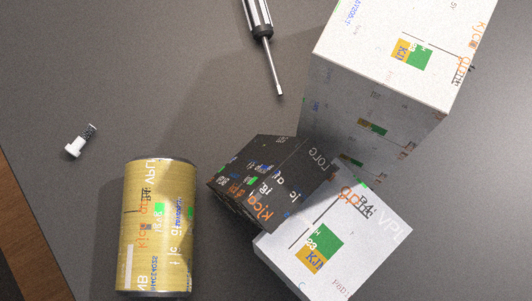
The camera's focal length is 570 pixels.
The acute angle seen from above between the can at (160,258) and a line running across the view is 89 deg.
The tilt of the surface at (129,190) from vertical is 46 deg.
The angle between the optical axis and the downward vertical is 15 deg.
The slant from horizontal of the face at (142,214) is 14 deg.
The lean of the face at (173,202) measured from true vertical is 58 deg.
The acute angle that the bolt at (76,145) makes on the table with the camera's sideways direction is 54 deg.
